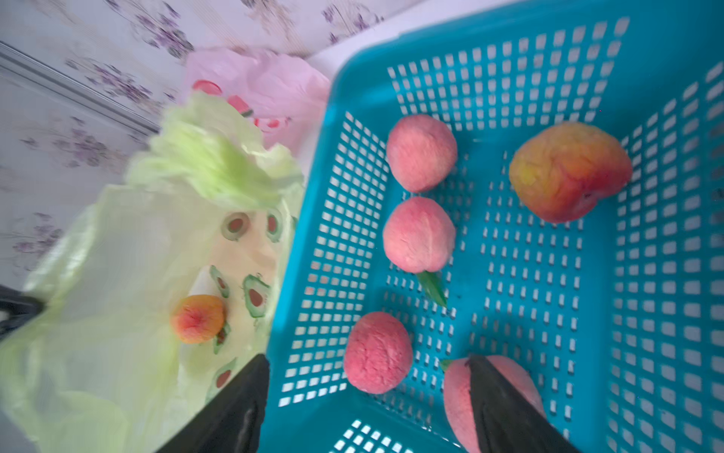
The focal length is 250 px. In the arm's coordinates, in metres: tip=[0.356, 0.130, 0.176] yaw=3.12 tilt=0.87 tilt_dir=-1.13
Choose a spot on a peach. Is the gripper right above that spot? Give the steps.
Peach: at (197, 318)
Spot straight below the gripper: (450, 332)
Error right in the image ≈ -0.339 m
Error up in the image ≈ 0.002 m
Image right, in the arm's axes = (cos(yaw), sin(yaw)) = (cos(3.12), sin(3.12)) = (-1.000, 0.022)
Image up, in the arm's axes = (-sin(yaw), cos(yaw)) = (-0.022, -1.000)
Move = error right × image right + error up × image up = -0.339 × (-1.000, 0.022) + 0.002 × (-0.022, -1.000) = (0.339, -0.009) m
Goal = tip + move = (0.356, 0.130) + (0.339, -0.009) = (0.695, 0.121) m
Length of the move = √(0.339² + (-0.009)²) = 0.339 m
Lined up (within 0.02 m)? 0.339 ≥ 0.02, so no
